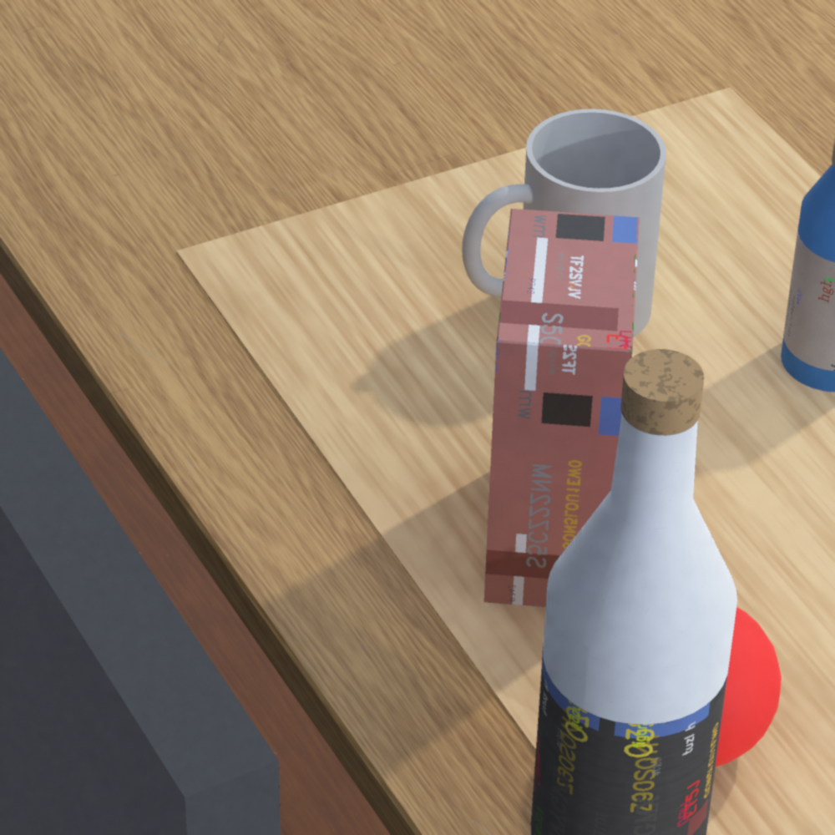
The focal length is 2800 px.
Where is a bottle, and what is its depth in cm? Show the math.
Position in the image: (637, 633)
Edge pixels: (547, 588), (736, 602)
Span in pixels = sqrt((736 - 547)**2 + (602 - 588)**2) = 190 px
Actual span ~ 7.5 cm
Distance = focal length * actual span / span in pixels = 2800 * 7.5 / 190 = 110.5 cm
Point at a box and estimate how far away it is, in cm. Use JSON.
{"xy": [555, 389], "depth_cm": 128.0}
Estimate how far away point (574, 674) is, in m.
1.113
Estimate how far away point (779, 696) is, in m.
1.277
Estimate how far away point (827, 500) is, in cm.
143.5
